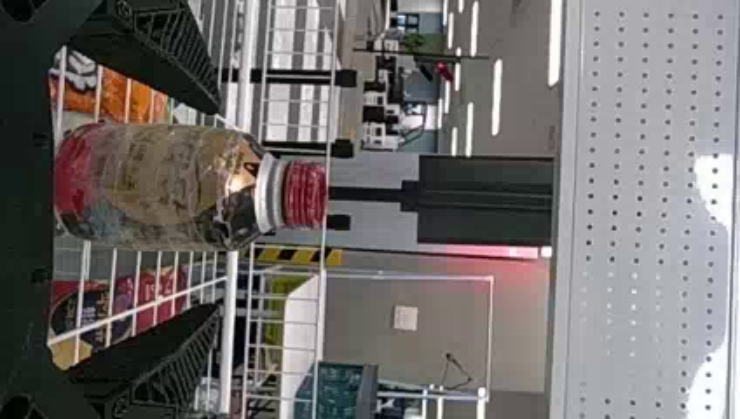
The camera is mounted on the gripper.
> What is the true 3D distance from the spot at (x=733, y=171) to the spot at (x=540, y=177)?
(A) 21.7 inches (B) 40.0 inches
B
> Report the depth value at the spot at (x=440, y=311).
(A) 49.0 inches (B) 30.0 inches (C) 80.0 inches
C
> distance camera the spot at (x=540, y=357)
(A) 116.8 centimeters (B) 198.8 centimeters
B
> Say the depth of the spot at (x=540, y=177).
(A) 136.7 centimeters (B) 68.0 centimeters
A
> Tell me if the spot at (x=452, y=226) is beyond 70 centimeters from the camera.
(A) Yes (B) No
A
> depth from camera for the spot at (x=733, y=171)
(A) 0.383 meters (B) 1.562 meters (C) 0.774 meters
A
